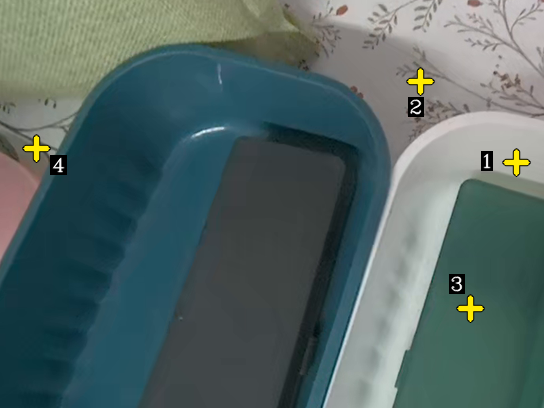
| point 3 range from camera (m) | 0.247 |
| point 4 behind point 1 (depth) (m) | 0.152 |
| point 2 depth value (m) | 0.324 |
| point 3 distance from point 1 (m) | 0.072 |
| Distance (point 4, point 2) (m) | 0.252 |
